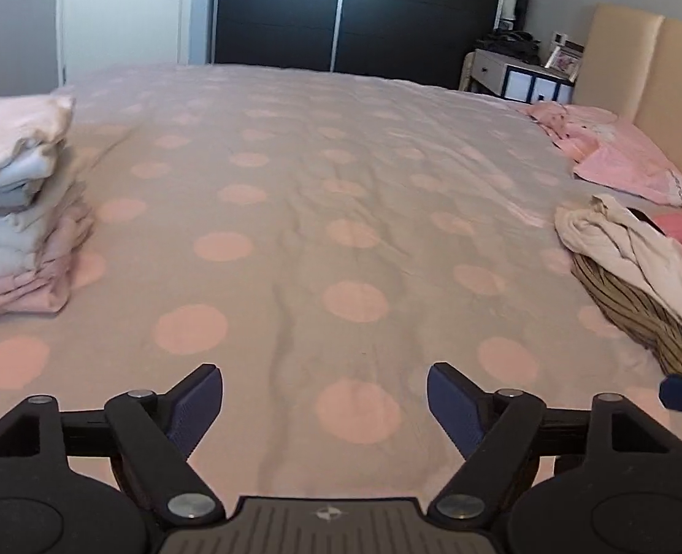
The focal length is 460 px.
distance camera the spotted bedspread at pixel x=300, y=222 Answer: 63.8 centimeters
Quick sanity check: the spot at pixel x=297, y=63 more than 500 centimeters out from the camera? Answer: nope
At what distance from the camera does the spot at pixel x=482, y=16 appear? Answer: 224.1 centimeters
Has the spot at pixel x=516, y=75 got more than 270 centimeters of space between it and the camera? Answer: nope
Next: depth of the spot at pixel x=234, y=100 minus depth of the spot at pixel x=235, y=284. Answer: 62.1 centimeters
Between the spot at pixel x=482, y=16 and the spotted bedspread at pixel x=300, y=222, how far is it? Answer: 231.5 centimeters
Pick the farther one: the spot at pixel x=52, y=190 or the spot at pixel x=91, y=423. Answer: the spot at pixel x=52, y=190
